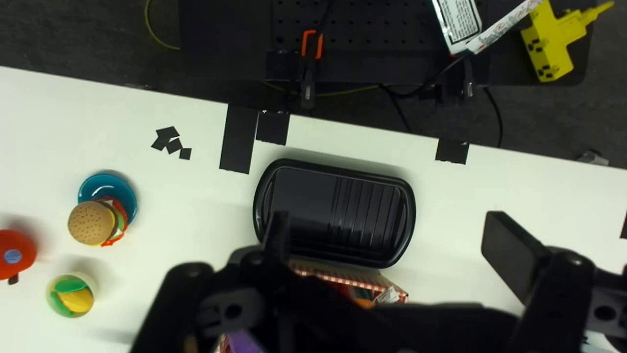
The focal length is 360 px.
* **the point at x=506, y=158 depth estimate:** 23 in.
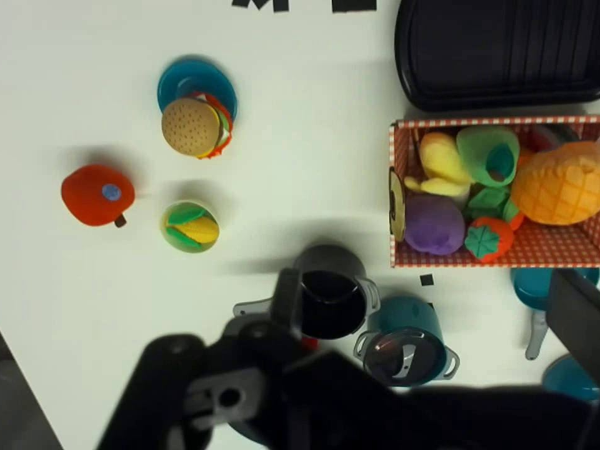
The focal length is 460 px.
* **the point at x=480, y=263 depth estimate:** 21 in.
